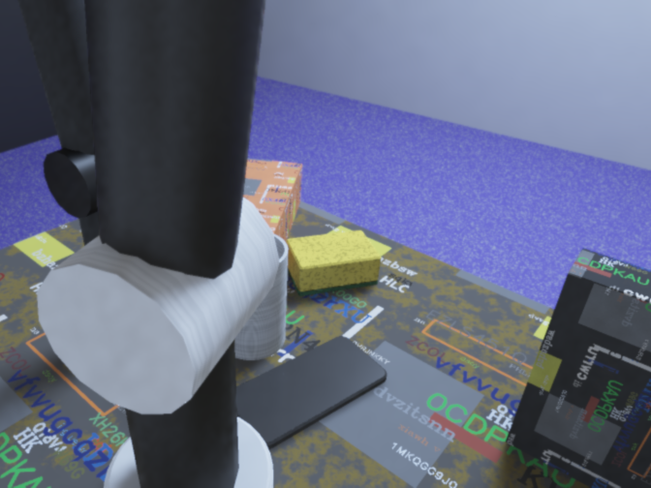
- is the phone @ x=307, y=389 behind the sponge @ x=332, y=262 depth-wise
Yes or no?
- No.
- Find which of the spot at pixel x=590, y=312 and the spot at pixel x=98, y=390 lies farther from the camera.
- The spot at pixel x=590, y=312.
- Not the pixel distance, the real one: how far is the phone @ x=307, y=389 from the sponge @ x=332, y=262, in mm?
- 164mm.
- What depth does the camera see the spot at pixel x=86, y=371 at, in mm?
- 276mm.
- the depth at the spot at pixel x=170, y=45, in mm?
- 190mm.
- Which is the more distant of the spot at pixel x=285, y=346 and the spot at pixel x=250, y=30?
- The spot at pixel x=285, y=346.
